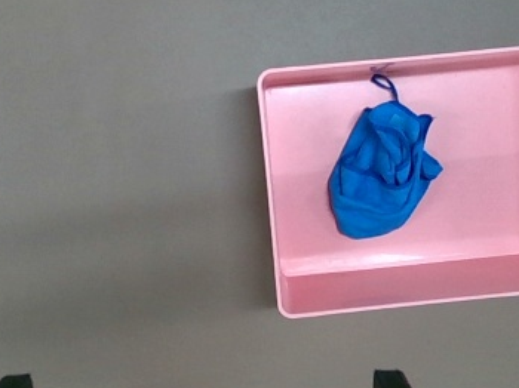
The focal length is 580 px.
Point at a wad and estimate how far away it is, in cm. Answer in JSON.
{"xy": [380, 174], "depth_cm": 60.2}
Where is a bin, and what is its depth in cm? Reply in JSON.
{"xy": [432, 296], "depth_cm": 57.1}
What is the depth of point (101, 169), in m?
0.642
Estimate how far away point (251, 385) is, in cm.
67.4
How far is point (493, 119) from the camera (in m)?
0.637
